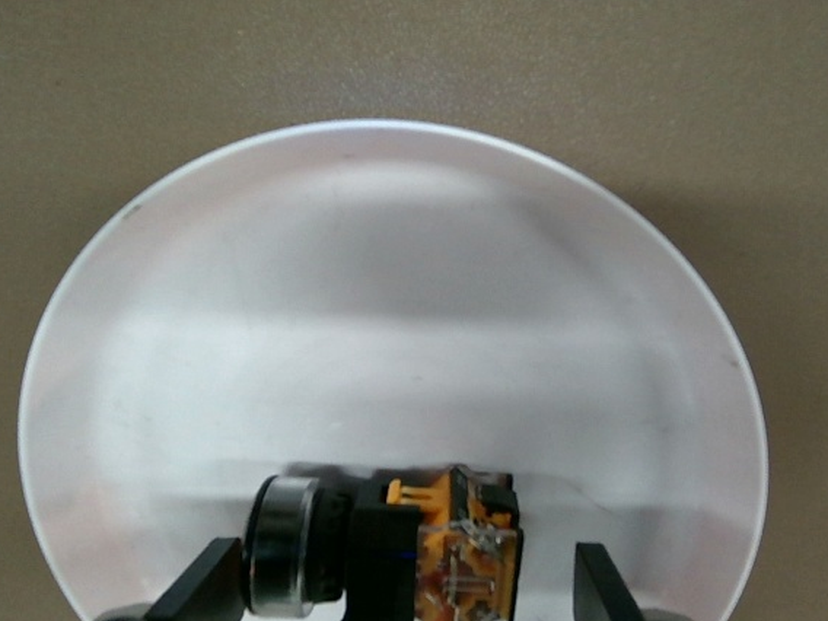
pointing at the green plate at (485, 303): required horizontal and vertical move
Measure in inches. no green plate in view
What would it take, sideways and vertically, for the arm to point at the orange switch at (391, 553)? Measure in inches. left 0.1 inches / up 0.6 inches
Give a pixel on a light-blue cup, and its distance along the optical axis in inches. not visible
